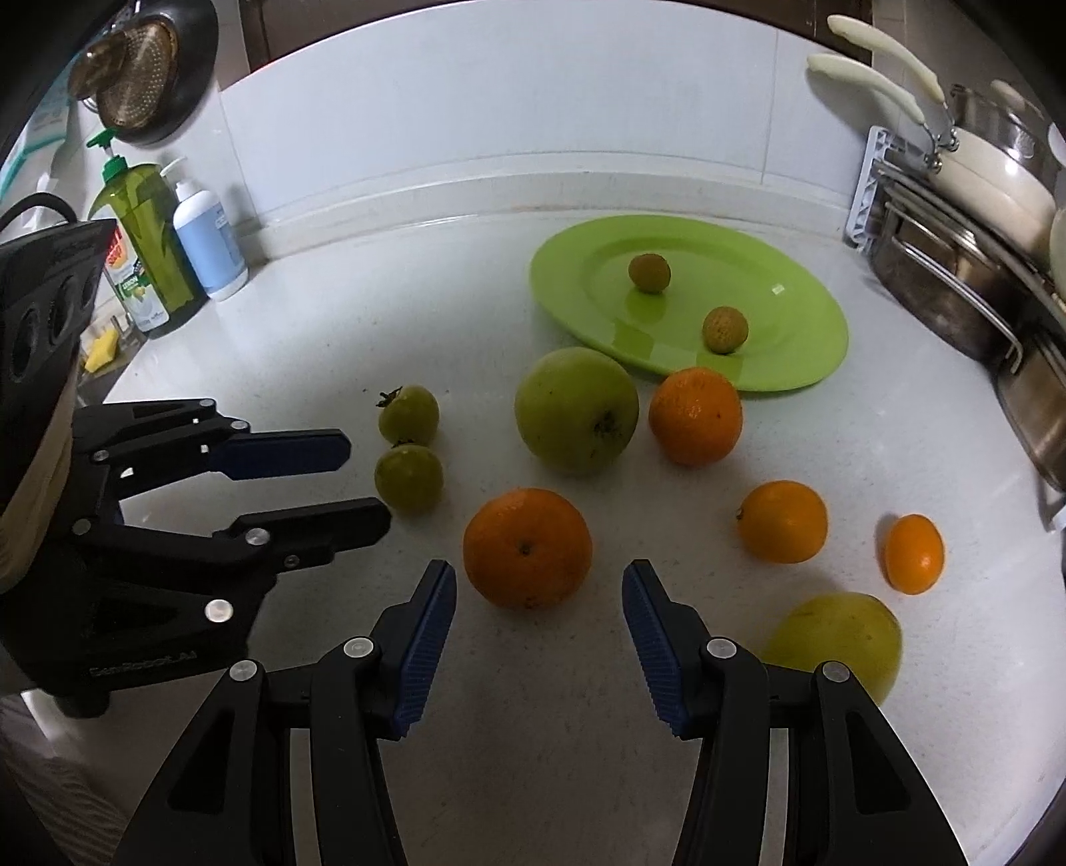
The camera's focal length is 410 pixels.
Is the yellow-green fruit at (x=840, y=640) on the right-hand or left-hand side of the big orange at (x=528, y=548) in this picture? right
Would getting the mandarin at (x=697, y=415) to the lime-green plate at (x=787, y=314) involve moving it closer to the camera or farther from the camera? farther
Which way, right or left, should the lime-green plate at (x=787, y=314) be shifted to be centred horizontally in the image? left
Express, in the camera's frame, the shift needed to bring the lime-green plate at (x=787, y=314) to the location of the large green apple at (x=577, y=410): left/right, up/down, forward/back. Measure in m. left: 0.156 m; down: 0.082 m; back: 0.087 m
